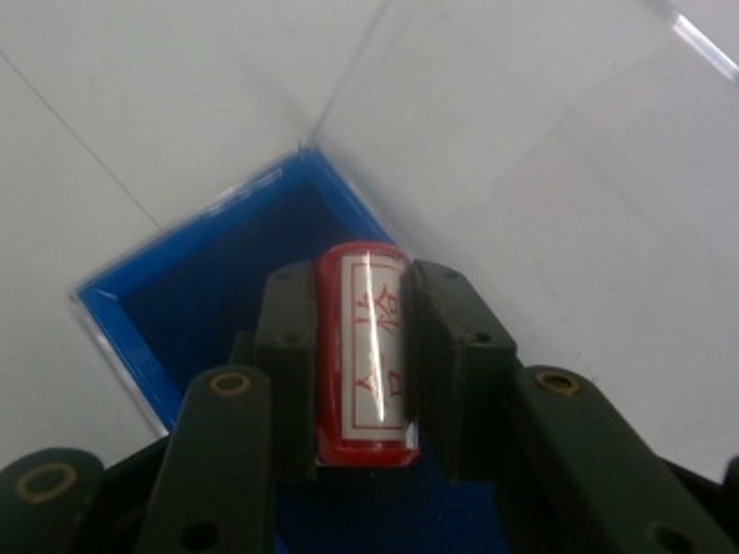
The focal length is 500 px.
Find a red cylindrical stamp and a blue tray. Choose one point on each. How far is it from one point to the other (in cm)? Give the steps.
Red cylindrical stamp: at (368, 430), depth ~ 8.2 cm
Blue tray: at (169, 305), depth ~ 14.0 cm
Gap across the image ~ 5.2 cm
Depth gap = 14.0 - 8.2 = 5.8 cm
Total distance = sqrt(gap across the image**2 + depth gap**2) = sqrt(5.2**2 + 5.8**2) = 7.8 cm
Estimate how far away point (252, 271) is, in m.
0.145
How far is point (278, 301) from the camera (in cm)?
8.9
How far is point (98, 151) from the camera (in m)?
0.169
